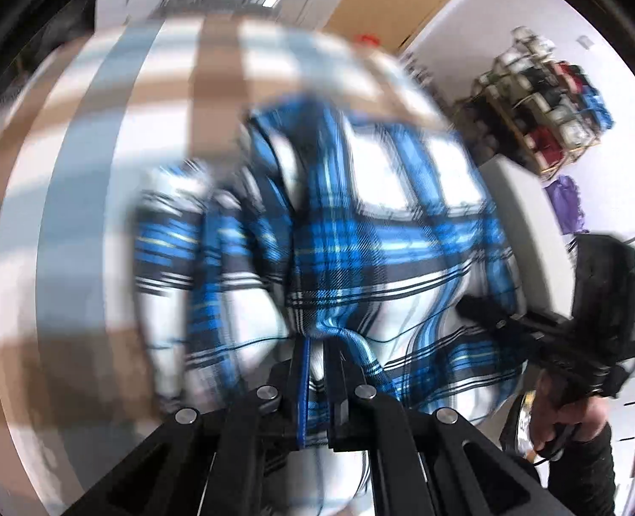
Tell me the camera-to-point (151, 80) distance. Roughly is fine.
Looks like 8 inches.
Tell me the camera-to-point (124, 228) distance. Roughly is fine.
Looks like 6 inches.
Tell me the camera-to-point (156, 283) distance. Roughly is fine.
Looks like 6 inches.
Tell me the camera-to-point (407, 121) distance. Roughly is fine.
Looks like 14 inches.
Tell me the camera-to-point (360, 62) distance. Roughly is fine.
Looks like 15 inches.
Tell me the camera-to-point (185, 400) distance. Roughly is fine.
Looks like 5 inches.
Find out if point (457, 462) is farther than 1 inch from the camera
Yes
